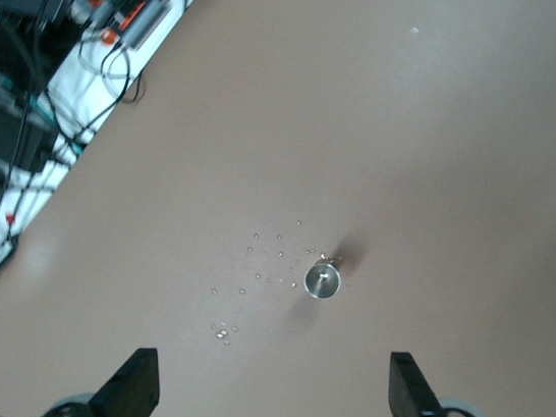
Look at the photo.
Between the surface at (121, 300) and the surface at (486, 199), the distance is 633 millimetres.
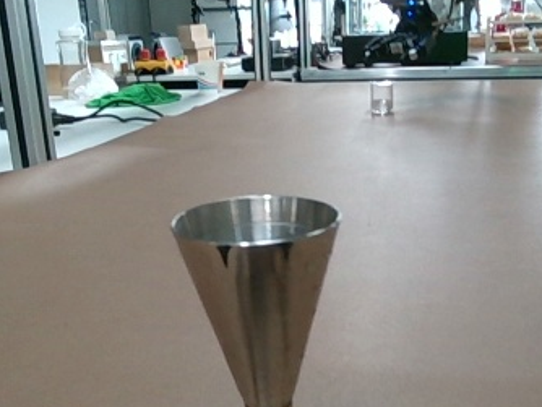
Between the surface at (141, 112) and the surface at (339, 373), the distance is 1255 millimetres.
